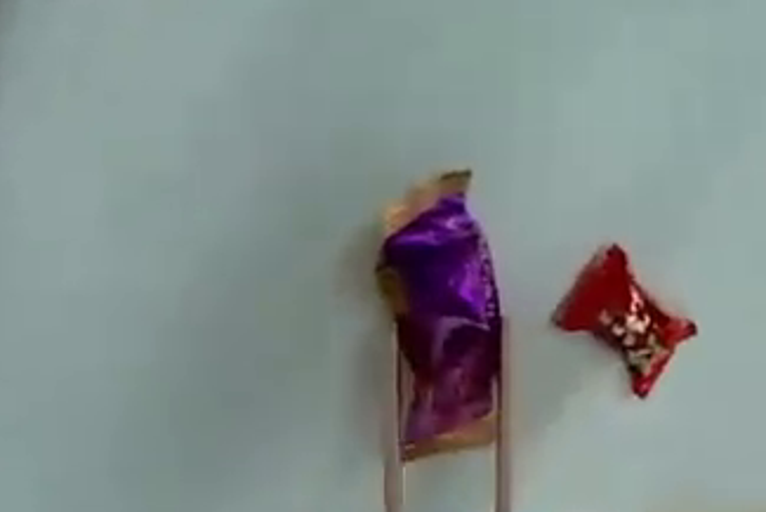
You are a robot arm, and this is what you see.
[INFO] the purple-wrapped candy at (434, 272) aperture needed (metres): 0.03
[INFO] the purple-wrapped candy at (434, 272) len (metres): 0.08
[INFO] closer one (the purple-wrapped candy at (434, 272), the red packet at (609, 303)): purple-wrapped candy
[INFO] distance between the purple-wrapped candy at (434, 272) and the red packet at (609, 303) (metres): 0.06
